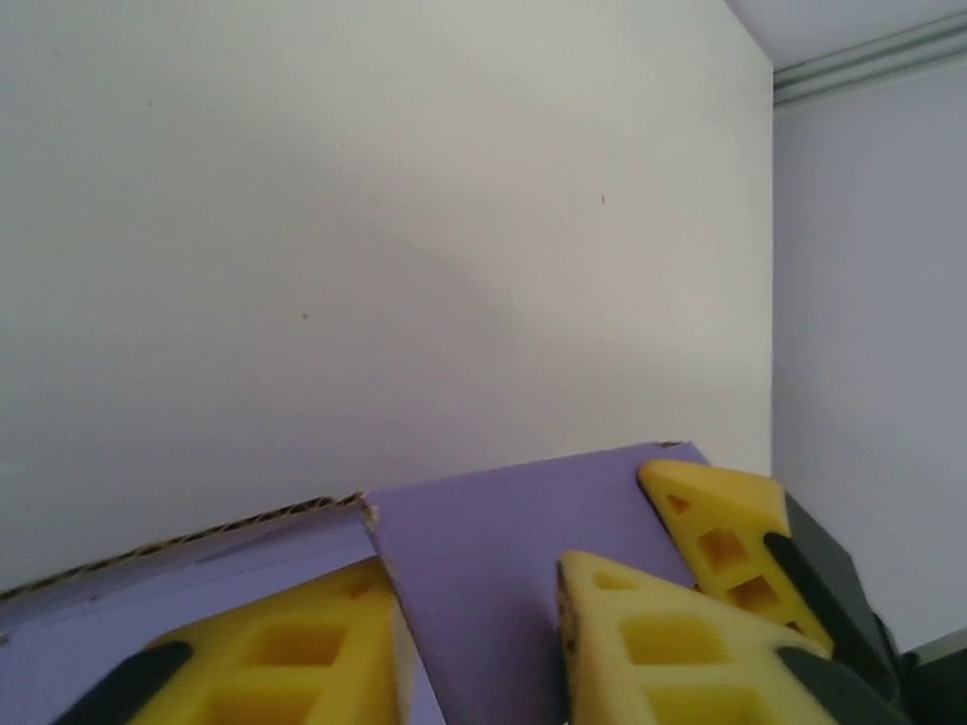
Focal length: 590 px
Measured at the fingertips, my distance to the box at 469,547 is 0.01 m.
